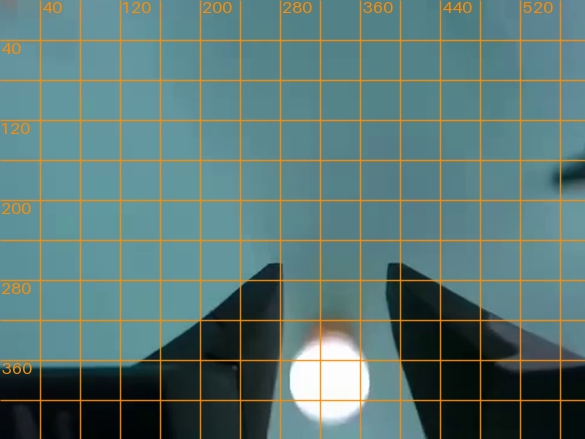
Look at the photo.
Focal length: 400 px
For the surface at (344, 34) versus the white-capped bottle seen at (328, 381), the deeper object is the surface at (344, 34).
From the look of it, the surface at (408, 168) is 28.4 cm from the camera.
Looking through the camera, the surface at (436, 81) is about 28.0 cm away.
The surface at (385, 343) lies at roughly 29.0 cm from the camera.
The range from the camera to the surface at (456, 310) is 7.4 cm.
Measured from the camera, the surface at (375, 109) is 28.5 cm away.
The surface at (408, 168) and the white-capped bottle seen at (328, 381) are 15.6 cm apart.
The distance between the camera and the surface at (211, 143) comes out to 29.7 cm.
